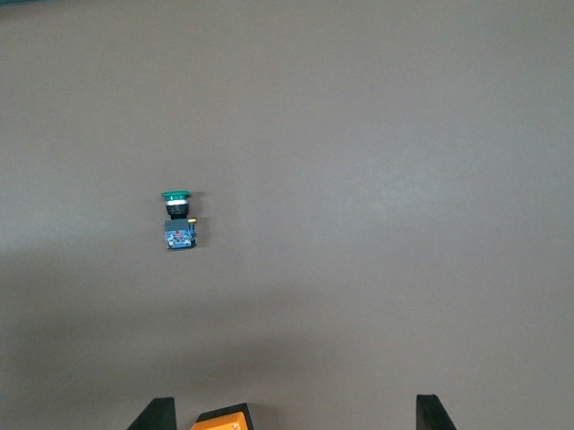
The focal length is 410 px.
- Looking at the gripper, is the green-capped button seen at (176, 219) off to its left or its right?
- left
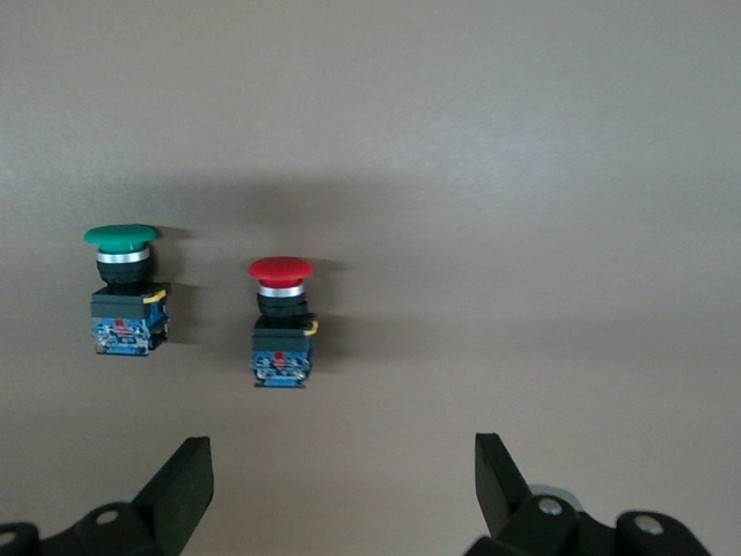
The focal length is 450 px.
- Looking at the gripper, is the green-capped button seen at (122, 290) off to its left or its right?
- left
